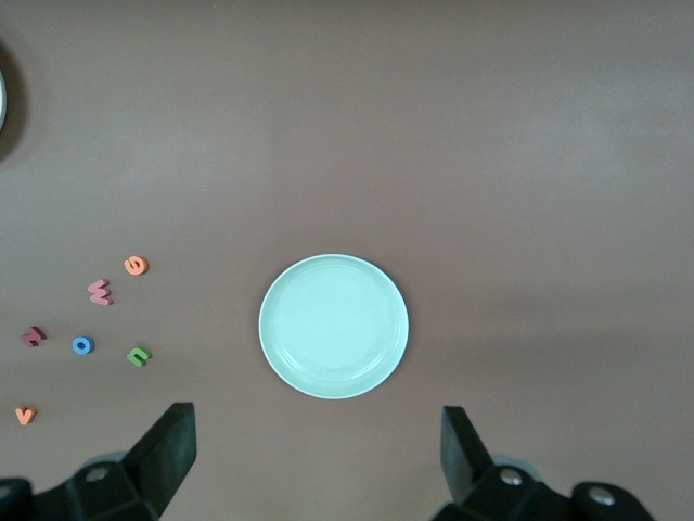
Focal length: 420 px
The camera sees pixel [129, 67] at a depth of 21.2 in.
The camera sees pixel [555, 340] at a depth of 22.8 in.
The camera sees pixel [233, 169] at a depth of 21.8 in.
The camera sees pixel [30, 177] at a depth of 22.0 in.
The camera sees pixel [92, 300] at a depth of 22.8 in.
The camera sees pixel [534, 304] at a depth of 22.6 in.
